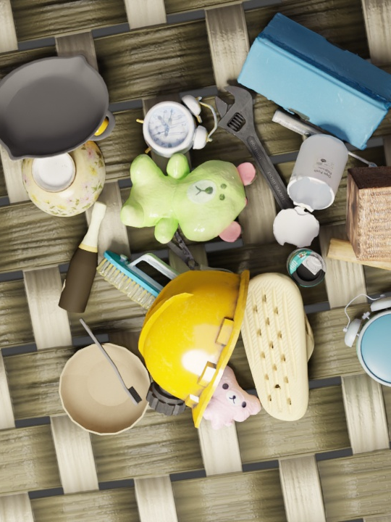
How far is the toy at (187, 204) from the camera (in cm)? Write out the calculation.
Edges: (122, 204), (246, 204)
Physical size ≈ 19.6 cm
Size in the image = 246 - 122 = 124 px
Focal length ≈ 660 px
Depth = focal length × physical size / size in the image = 660 × 19.6 / 124 = 104.3 cm
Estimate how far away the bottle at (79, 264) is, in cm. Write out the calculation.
Edges: (101, 202), (70, 313)
Physical size ≈ 18.9 cm
Size in the image = √((101 - 70)² + (313 - 202)²) = 115 px
Depth = focal length × physical size / size in the image = 660 × 18.9 / 115 = 108.5 cm
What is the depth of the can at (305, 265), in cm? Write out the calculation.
Edges: (305, 247), (305, 287)
Physical size ≈ 6.3 cm
Size in the image = 287 - 247 = 40 px
Depth = focal length × physical size / size in the image = 660 × 6.3 / 40 = 104.0 cm
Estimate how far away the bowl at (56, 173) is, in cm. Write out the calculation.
Edges: (24, 188), (105, 166)
Physical size ≈ 13.6 cm
Size in the image = √((105 - 24)² + (188 - 166)²) = 84 px
Depth = focal length × physical size / size in the image = 660 × 13.6 / 84 = 106.9 cm
